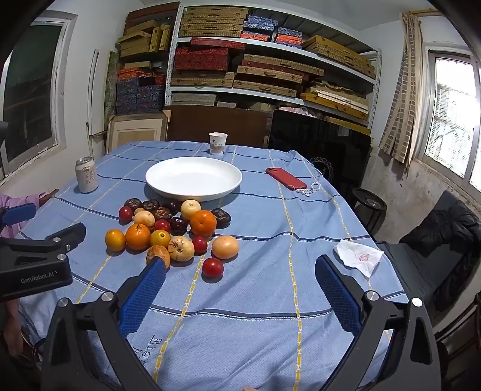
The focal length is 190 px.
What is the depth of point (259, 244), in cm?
32.9
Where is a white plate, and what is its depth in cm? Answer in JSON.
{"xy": [191, 177], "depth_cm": 51.1}
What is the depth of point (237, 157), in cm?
72.4
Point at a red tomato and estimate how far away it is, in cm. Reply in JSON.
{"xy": [212, 268], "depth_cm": 24.6}
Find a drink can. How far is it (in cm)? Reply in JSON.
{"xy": [86, 173], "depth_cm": 35.5}
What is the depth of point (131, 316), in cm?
6.1
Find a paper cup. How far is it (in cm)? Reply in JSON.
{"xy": [218, 139], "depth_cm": 67.8}
